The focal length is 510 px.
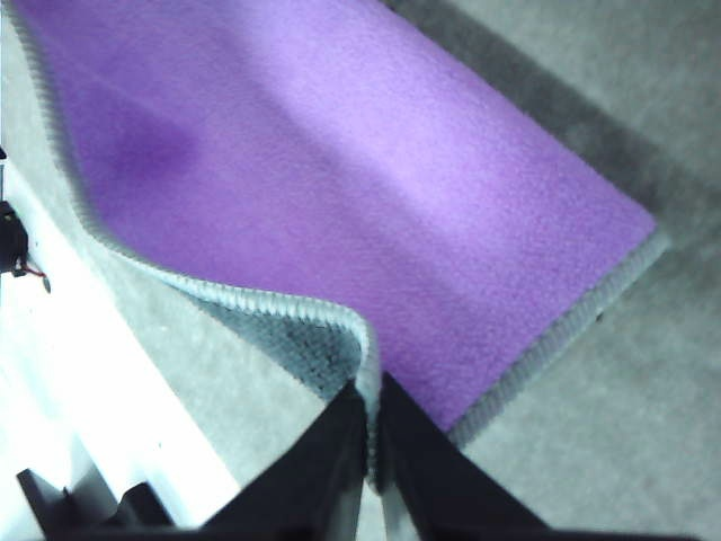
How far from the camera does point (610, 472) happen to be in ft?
0.549

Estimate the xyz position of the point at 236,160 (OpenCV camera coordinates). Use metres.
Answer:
(-0.051, -0.041, 0.192)

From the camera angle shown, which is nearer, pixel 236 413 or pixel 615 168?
pixel 615 168

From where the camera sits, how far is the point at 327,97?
0.602 feet

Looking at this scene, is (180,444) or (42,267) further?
(42,267)

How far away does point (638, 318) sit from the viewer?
0.492 feet

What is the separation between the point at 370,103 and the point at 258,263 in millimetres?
68

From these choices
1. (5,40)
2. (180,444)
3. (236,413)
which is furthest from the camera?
(5,40)

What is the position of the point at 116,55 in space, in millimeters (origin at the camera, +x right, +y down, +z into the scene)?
(-102, -86, 207)

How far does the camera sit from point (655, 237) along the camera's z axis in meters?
0.139

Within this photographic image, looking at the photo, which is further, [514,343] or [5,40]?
[5,40]

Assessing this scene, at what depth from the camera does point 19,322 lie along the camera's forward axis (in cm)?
53.9

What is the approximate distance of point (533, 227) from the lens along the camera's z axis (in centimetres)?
15.2

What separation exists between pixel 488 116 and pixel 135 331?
308 mm

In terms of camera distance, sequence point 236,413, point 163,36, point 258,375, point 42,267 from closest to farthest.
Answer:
point 163,36
point 258,375
point 236,413
point 42,267

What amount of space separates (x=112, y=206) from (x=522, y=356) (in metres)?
0.153

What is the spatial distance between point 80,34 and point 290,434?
212 mm

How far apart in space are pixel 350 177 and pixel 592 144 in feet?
0.255

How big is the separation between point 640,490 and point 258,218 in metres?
0.156

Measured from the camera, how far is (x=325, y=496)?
73 millimetres

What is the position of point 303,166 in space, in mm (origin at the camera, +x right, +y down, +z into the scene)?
(-24, -37, 186)

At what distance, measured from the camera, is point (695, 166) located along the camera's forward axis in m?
0.132

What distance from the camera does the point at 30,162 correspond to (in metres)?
0.415
